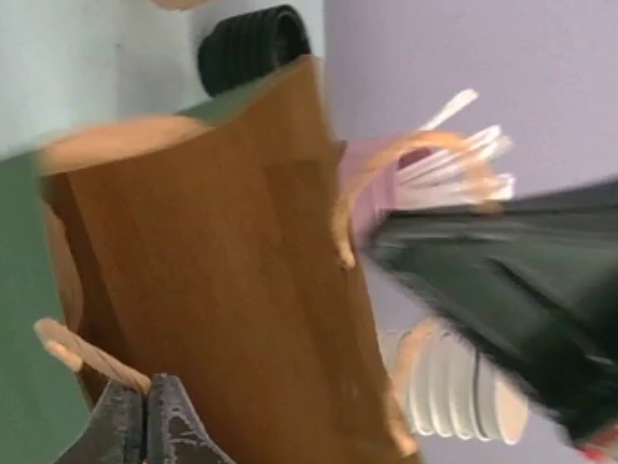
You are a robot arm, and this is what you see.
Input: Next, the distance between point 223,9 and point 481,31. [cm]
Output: 31.7 cm
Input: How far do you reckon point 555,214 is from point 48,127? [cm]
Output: 39.0 cm
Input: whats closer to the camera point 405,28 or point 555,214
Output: point 555,214
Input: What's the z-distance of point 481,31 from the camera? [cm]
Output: 92.2 cm
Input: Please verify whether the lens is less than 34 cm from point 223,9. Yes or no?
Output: no
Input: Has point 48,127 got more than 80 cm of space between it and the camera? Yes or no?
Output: no
